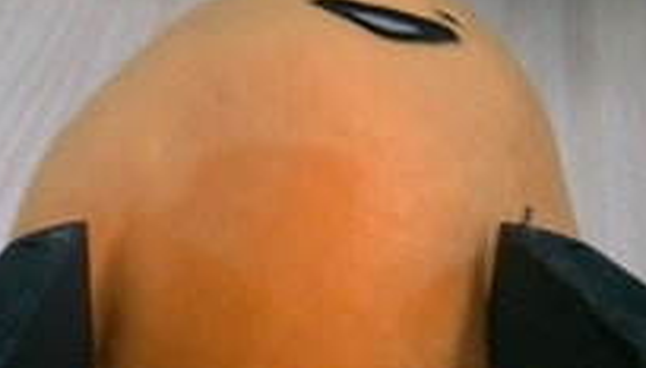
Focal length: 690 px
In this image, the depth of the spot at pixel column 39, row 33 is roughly 26 centimeters.
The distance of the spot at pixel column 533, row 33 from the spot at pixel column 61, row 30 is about 19 centimeters.
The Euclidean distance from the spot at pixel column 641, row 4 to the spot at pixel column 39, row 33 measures 26 centimeters.
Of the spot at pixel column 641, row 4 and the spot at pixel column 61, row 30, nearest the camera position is the spot at pixel column 61, row 30.
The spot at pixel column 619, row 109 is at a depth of 28 centimeters.
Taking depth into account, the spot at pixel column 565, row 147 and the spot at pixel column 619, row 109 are 3 centimeters apart.
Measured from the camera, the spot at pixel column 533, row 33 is 30 centimeters away.
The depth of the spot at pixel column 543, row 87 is 28 centimeters.
